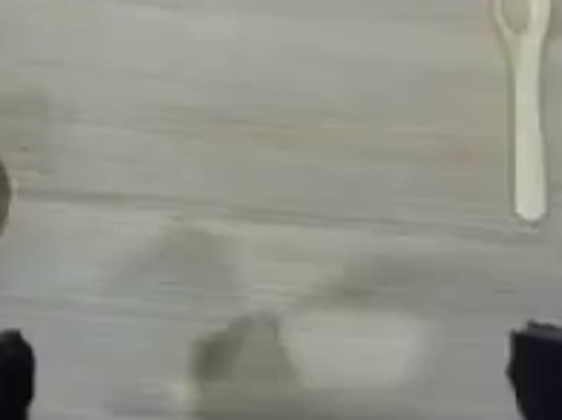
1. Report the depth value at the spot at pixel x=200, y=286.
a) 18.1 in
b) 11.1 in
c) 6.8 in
a
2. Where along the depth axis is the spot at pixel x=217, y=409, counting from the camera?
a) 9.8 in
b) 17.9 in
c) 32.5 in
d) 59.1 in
b
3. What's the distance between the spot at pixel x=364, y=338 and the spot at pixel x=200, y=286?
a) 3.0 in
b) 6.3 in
a
